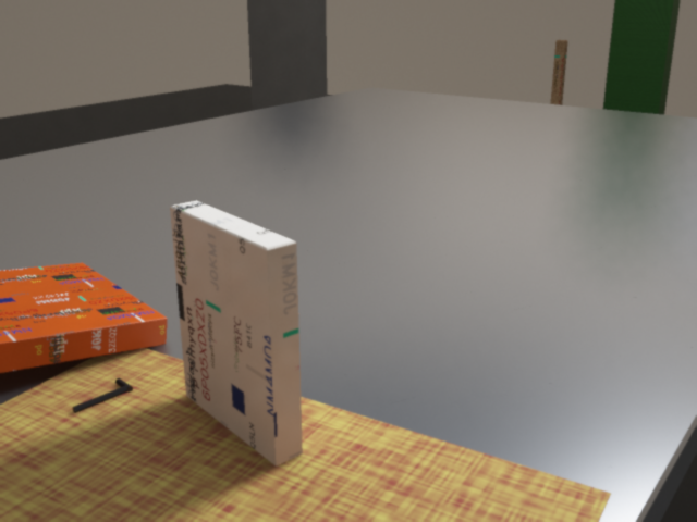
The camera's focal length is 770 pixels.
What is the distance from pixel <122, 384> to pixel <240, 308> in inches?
~5 in
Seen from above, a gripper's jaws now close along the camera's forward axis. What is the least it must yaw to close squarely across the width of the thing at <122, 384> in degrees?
~45°
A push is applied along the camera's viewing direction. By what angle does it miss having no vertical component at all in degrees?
~20°
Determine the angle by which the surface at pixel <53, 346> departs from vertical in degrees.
~0°
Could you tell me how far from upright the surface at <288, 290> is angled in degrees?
~0°
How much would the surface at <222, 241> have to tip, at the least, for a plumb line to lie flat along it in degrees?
~0°
